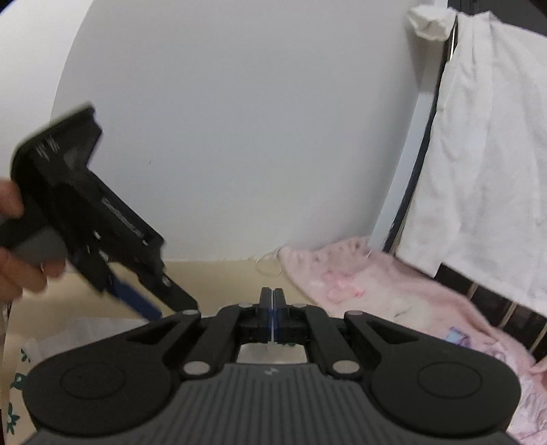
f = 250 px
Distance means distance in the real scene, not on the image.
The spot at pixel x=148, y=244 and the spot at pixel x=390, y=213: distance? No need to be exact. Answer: About 76 centimeters.
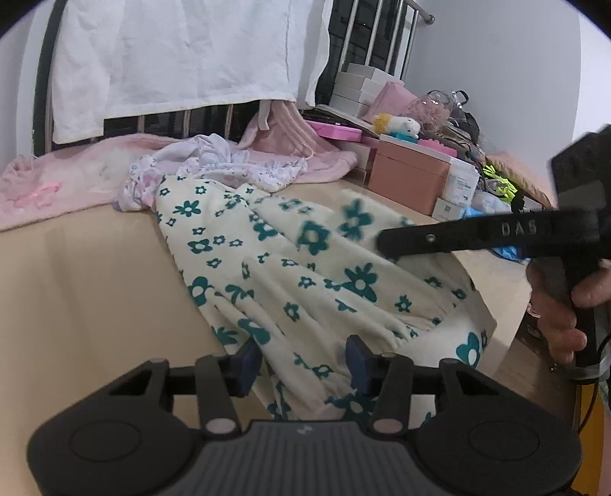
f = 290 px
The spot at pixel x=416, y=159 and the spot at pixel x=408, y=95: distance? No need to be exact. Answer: About 28 centimeters.
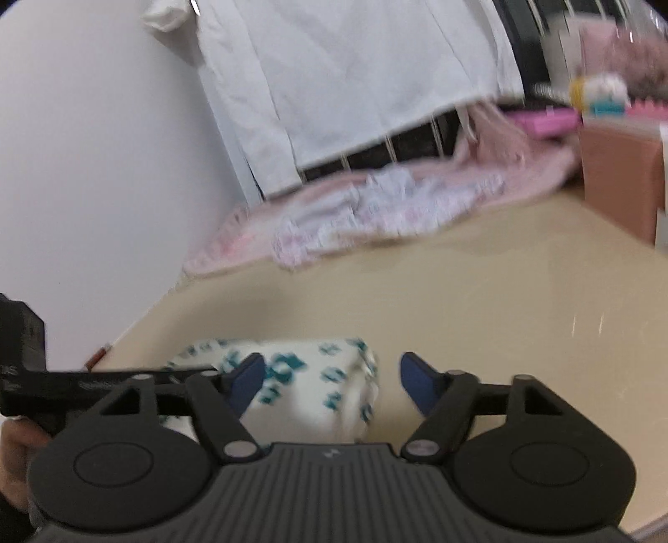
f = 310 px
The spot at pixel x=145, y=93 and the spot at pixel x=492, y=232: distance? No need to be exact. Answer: About 87 centimeters.
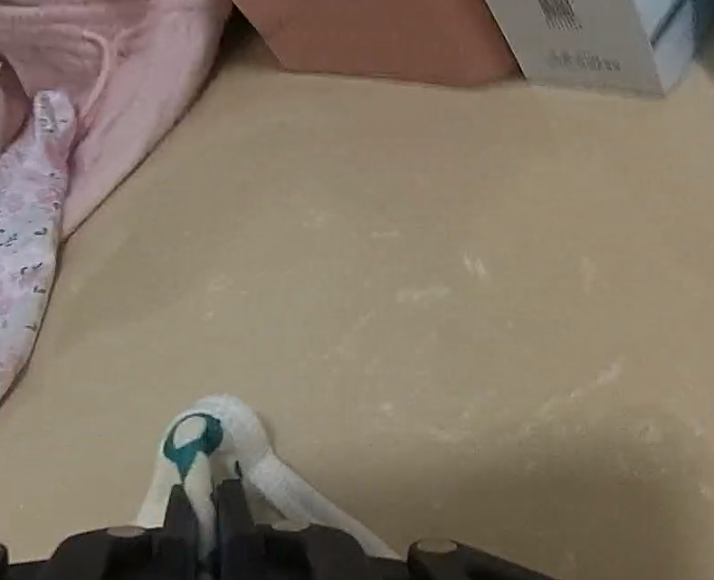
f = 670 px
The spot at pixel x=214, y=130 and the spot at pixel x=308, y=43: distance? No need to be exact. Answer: About 8 centimeters.
